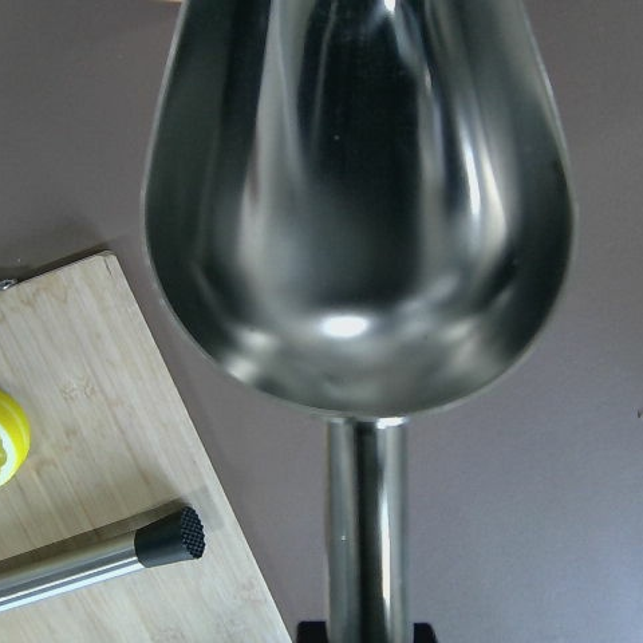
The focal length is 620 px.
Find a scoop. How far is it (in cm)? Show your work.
Location: (358, 200)
Endpoints: (180, 321), (544, 321)
Apparent size = 544 − 180 = 364 px
Physical size ≈ 8.0 cm
Distance = focal length × physical size ÷ apparent size = 620 × 8.0 ÷ 364 = 13.6 cm
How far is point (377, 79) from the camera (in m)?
0.14
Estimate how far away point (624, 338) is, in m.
0.38
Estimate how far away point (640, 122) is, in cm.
34.3
